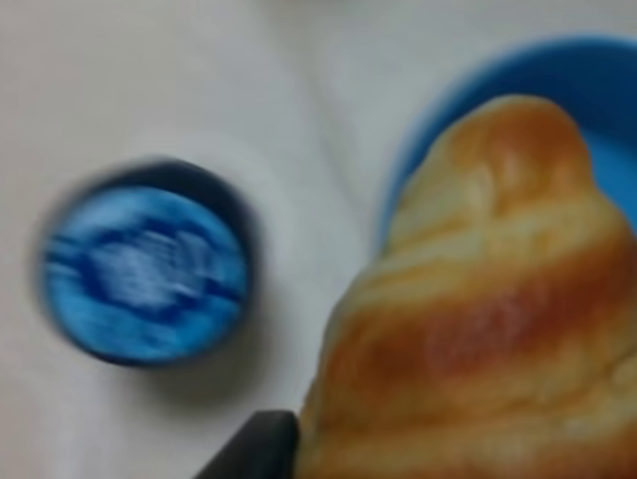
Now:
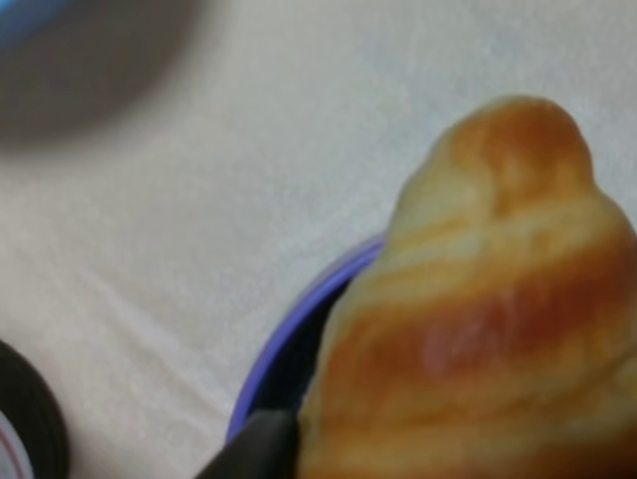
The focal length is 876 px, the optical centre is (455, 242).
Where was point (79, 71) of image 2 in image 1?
hidden
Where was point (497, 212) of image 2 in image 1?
moved
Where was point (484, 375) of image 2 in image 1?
moved
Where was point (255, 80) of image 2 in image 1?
out of view
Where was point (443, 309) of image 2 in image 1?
moved
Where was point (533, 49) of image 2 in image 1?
out of view
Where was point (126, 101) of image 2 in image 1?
hidden
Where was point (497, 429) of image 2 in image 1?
moved
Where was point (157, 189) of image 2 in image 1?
out of view
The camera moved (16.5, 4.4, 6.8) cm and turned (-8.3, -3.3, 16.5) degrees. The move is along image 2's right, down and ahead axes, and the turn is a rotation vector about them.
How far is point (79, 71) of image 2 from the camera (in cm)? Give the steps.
Match in image 1: hidden, so can't triangulate
Estimated depth ≈ 24.1 cm
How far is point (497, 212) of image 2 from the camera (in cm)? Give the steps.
Match in image 1: it moved, so can't triangulate
Estimated depth ≈ 10.8 cm
